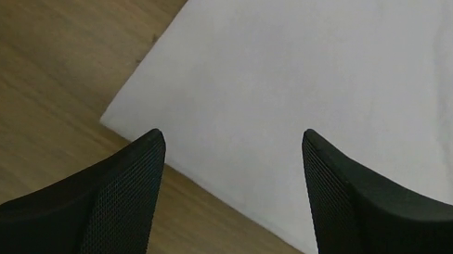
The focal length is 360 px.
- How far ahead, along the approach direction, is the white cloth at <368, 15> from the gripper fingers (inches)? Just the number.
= 4.9
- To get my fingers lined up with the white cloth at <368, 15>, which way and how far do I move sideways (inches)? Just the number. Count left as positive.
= -3.6
